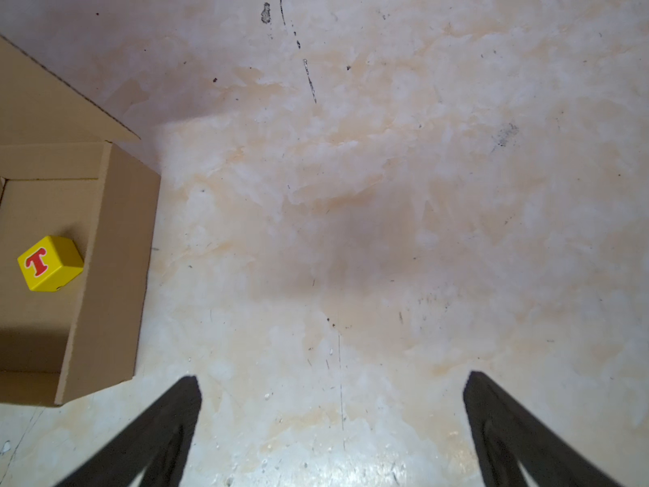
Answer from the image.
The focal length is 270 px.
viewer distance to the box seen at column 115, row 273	19.2 centimeters
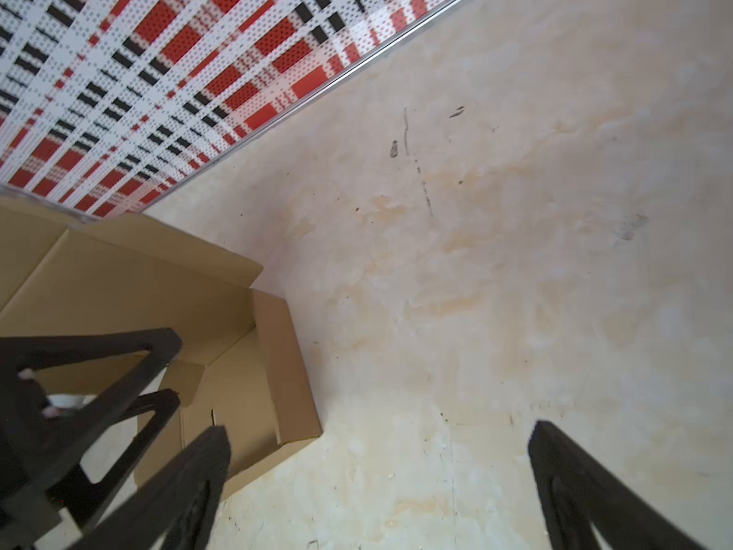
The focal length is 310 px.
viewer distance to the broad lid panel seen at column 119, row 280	26.0 centimeters
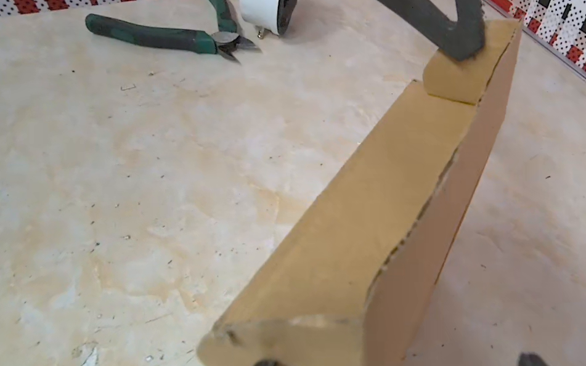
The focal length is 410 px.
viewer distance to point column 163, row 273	32.5 centimeters
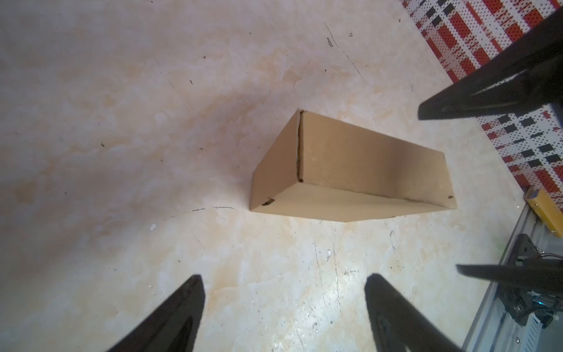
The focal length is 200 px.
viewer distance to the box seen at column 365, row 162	14.5 centimeters
